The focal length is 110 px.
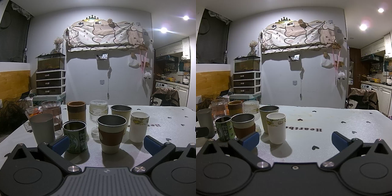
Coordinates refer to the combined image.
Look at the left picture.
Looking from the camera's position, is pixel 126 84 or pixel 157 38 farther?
pixel 157 38

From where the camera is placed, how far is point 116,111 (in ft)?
1.309

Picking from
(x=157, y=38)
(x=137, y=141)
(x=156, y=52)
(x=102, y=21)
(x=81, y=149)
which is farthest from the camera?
(x=156, y=52)

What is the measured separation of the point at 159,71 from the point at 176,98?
233.5 cm

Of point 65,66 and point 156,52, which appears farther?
point 156,52

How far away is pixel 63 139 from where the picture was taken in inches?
4.73

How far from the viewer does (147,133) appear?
1.405 ft

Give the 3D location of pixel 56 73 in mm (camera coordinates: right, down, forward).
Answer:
(-469, -286, 1194)

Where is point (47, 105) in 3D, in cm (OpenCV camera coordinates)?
(-19.4, 2.5, 39.7)

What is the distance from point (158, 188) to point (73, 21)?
1.680 meters

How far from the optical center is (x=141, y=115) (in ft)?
1.239

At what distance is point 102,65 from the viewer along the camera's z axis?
4.515 feet

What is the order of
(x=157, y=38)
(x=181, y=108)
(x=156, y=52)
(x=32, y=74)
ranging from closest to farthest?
1. (x=181, y=108)
2. (x=32, y=74)
3. (x=157, y=38)
4. (x=156, y=52)

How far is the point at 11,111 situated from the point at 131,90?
138.8 cm

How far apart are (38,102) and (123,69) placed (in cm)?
110.5

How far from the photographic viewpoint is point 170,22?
130.3cm

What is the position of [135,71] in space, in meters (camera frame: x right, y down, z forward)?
(0.475, -0.345, 1.372)

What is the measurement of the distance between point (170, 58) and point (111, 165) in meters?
3.295

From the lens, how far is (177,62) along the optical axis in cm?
257.0

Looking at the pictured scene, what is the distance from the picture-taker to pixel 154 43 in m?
2.642

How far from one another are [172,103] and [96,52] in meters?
1.264

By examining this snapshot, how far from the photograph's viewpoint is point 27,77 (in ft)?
4.395

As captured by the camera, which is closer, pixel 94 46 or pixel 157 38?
pixel 94 46
